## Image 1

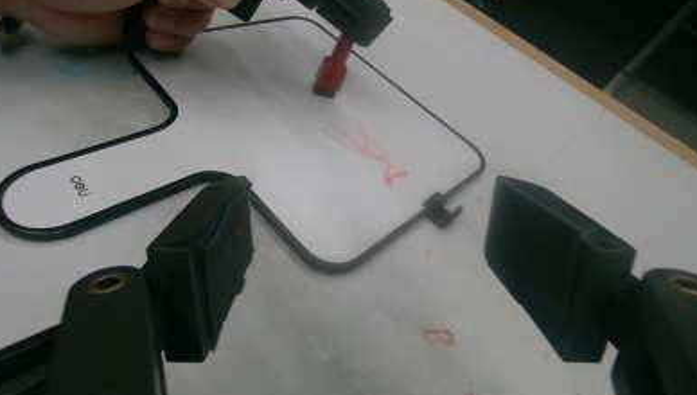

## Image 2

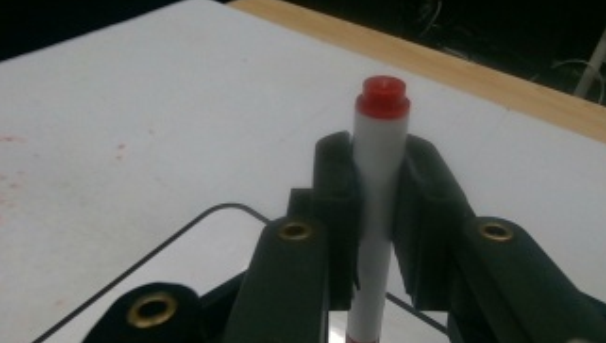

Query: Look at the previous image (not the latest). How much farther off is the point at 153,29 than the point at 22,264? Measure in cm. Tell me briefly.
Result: My estimate is 7.2 centimeters.
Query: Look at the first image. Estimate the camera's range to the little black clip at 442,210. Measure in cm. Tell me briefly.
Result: Close to 22.5 centimeters.
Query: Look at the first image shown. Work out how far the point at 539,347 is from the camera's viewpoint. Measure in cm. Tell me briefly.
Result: 19.1 centimeters or so.
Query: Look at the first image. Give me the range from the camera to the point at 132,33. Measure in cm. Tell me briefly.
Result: It's about 22.5 centimeters away.
